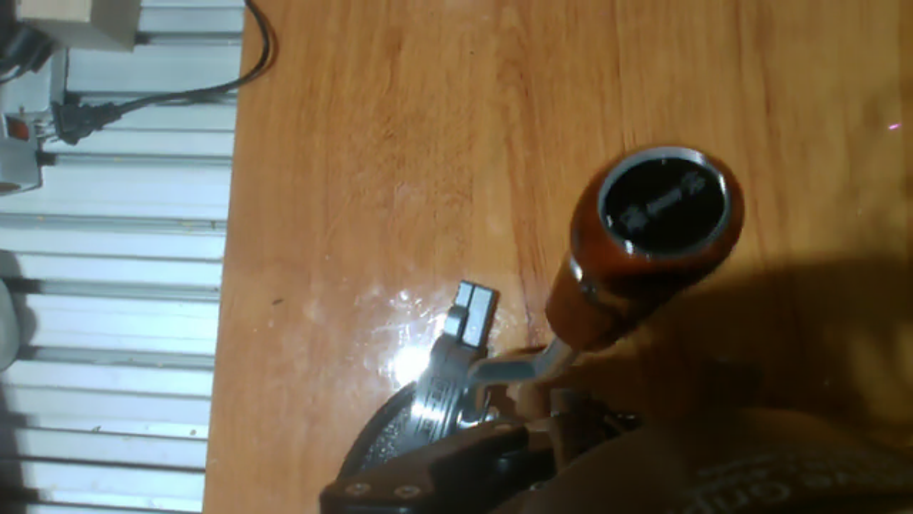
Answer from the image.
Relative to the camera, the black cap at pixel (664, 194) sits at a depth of 16.9 cm.
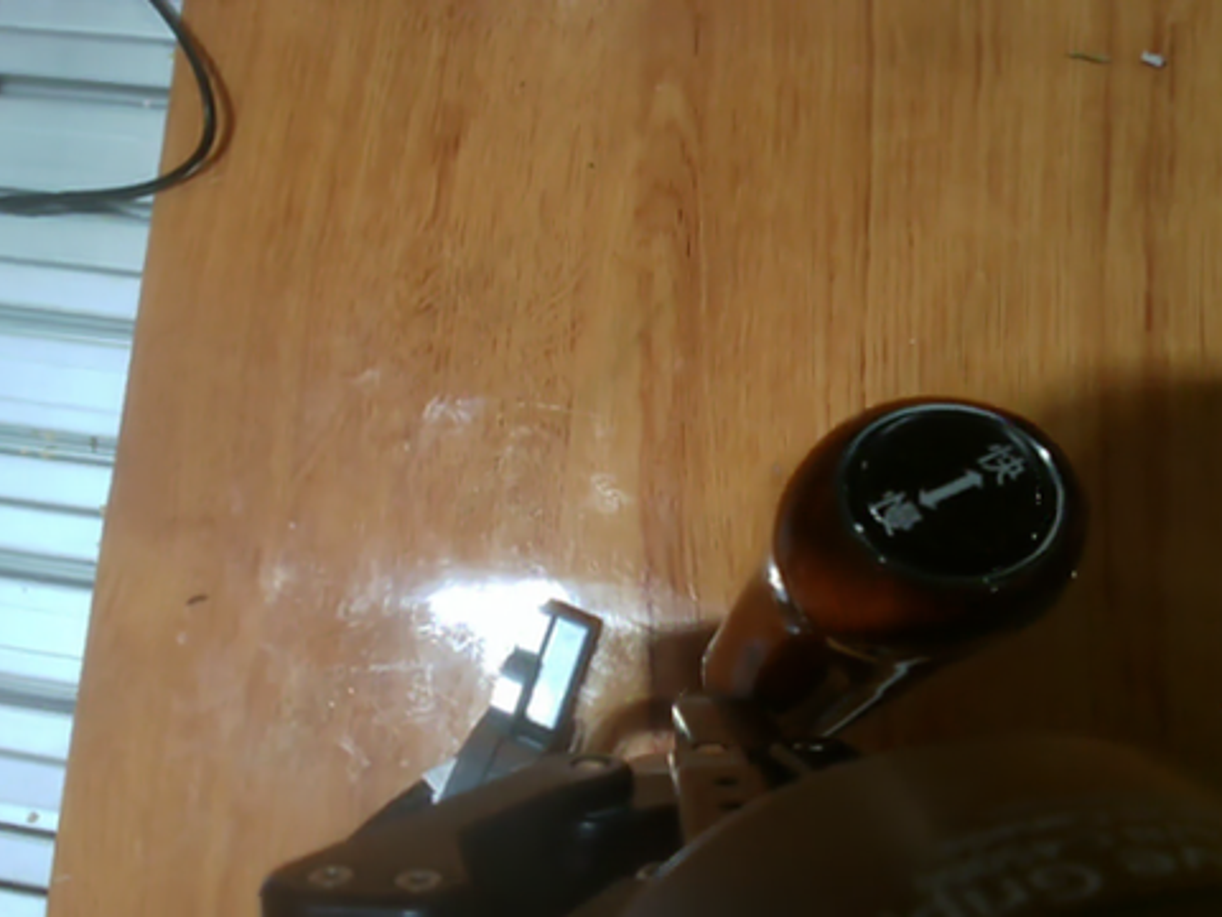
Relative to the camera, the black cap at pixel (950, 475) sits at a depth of 17.4 cm.
